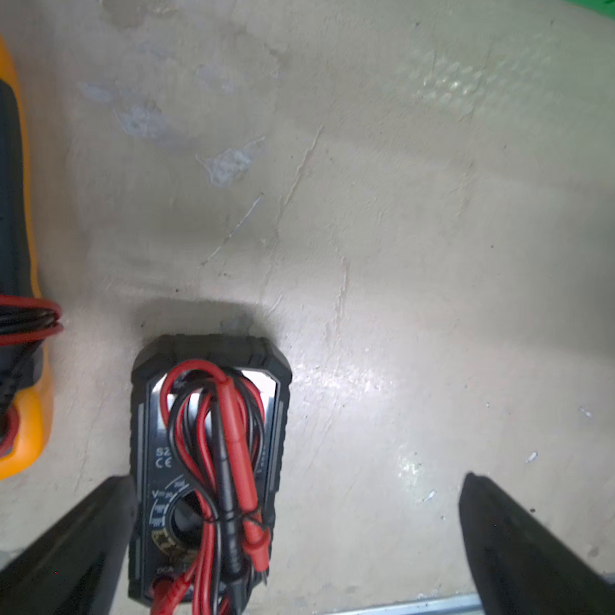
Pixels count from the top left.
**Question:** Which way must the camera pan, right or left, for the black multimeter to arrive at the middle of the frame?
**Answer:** Left

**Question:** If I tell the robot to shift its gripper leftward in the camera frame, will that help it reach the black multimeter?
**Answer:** Yes

